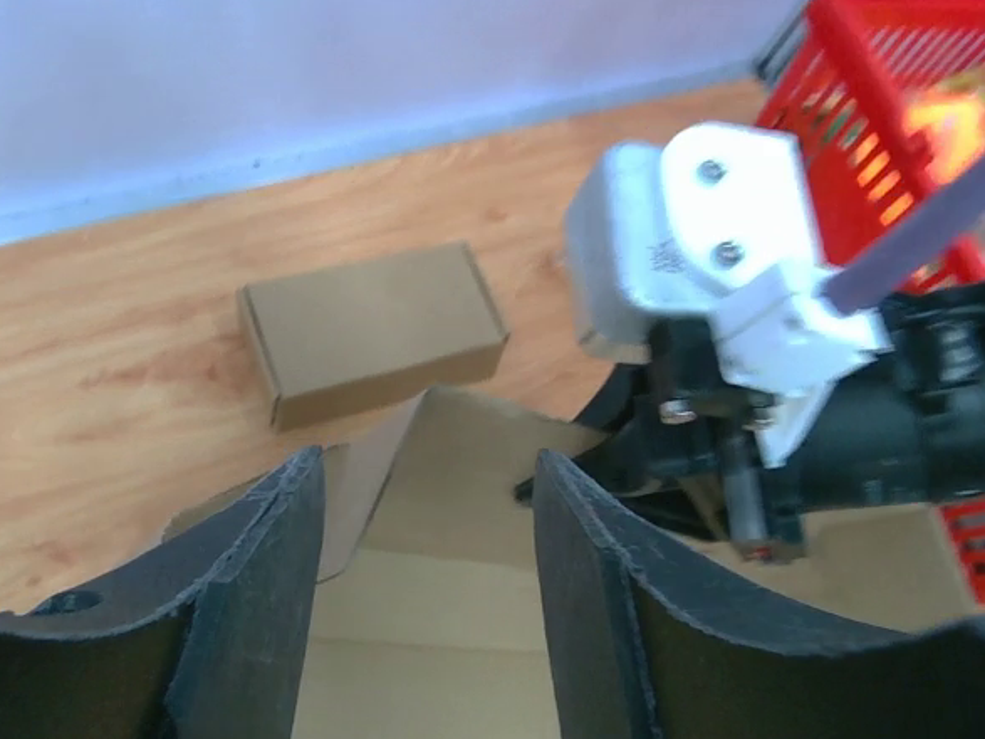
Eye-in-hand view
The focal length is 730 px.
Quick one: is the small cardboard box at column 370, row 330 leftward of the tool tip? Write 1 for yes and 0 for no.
1
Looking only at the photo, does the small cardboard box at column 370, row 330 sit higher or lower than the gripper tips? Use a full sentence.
In the photo, the small cardboard box at column 370, row 330 appears higher than the gripper tips.
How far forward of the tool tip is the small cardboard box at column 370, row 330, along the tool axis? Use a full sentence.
The remaining forward travel before the fingers are even with the small cardboard box at column 370, row 330 is 276 mm.
